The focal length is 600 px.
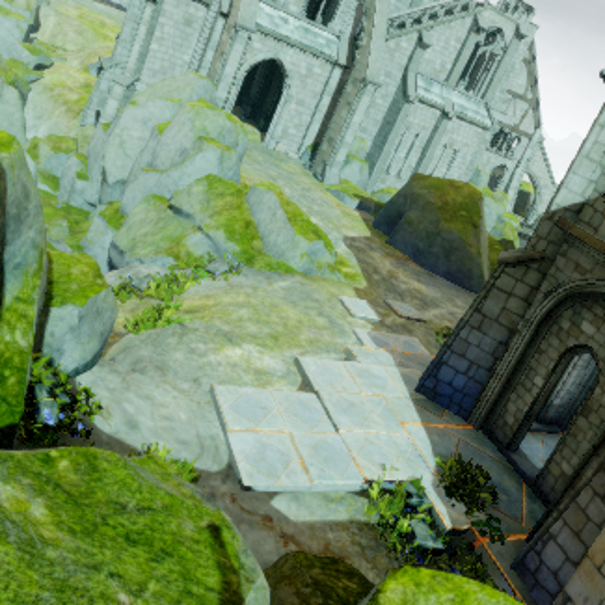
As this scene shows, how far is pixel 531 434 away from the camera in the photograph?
14.1 m

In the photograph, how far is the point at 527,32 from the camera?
3499 cm

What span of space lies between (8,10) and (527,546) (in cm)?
4681

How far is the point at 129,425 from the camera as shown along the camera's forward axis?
9260 millimetres

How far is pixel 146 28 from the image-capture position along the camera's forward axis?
28.1 meters

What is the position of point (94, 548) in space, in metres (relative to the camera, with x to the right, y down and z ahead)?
(-0.91, 1.06, 2.93)

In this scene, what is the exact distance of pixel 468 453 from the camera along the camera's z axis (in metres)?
12.3

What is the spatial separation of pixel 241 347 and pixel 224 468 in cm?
361

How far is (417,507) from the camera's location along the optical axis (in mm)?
10458

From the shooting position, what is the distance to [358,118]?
2899 cm

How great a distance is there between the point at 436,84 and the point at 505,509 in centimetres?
2989

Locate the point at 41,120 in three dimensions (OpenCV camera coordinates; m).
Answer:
(-13.94, -10.00, 32.16)

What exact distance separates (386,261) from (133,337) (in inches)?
481

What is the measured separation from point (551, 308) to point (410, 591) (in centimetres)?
976

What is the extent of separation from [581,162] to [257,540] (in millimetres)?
8850

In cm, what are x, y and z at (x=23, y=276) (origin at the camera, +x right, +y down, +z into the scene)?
(-292, -33, 655)

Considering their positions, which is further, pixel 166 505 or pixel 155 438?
pixel 155 438

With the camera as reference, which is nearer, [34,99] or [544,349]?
[544,349]

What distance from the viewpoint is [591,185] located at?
36.6ft

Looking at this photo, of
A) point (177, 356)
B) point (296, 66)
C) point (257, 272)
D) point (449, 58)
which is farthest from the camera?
point (449, 58)

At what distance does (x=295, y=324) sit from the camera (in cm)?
1478

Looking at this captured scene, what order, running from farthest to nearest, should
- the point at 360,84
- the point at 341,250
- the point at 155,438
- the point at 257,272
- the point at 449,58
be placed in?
the point at 449,58, the point at 360,84, the point at 341,250, the point at 257,272, the point at 155,438

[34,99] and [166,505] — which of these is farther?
[34,99]
